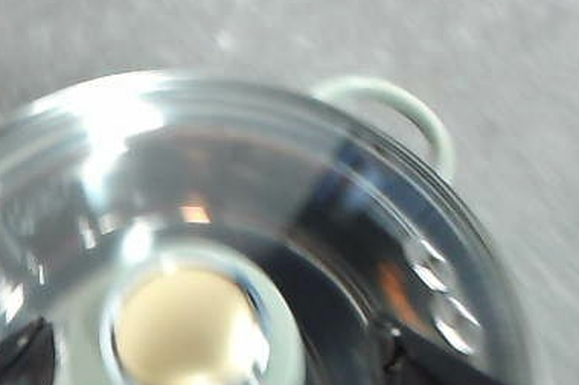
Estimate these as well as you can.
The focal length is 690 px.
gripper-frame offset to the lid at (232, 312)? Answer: 0.6 centimeters to the right, 2.2 centimeters down and 4.9 centimeters forward
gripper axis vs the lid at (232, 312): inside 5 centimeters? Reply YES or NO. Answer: YES
